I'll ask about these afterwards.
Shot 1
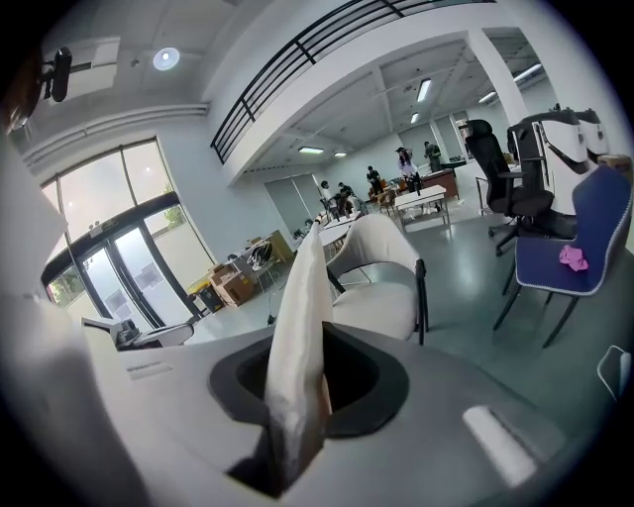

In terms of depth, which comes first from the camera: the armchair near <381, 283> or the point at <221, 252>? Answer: the armchair near <381, 283>
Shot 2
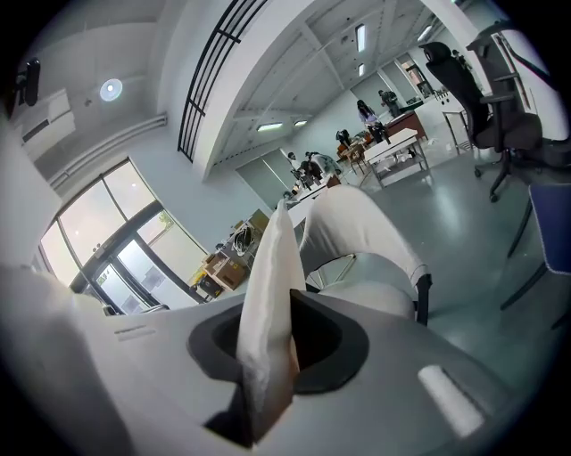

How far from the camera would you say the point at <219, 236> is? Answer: around 3.34 m
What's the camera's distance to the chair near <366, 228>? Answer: around 0.40 m
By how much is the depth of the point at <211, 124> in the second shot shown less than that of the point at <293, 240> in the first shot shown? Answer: 2.92 m
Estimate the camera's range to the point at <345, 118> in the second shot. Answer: around 4.44 m
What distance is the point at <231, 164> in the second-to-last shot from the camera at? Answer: around 2.90 m
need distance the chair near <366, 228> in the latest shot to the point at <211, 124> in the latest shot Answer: around 2.90 m
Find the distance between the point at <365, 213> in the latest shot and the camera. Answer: around 0.37 m
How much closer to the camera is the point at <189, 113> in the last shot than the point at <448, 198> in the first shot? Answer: 0.59 m
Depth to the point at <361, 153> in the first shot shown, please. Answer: around 5.56 m
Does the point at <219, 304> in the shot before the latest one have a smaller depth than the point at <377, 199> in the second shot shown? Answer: no
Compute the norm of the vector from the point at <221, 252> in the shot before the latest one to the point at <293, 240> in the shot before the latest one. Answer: around 2.31 m
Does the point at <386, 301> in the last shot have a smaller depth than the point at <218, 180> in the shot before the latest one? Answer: yes
